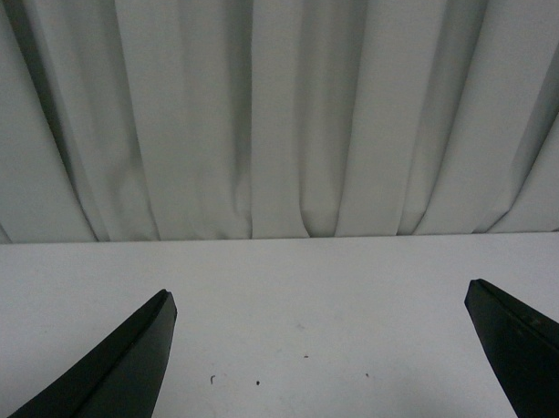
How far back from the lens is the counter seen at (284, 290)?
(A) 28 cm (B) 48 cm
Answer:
B
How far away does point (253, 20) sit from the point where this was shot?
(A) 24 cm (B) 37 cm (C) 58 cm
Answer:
B
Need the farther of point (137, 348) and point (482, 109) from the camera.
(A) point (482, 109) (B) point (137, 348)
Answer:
A
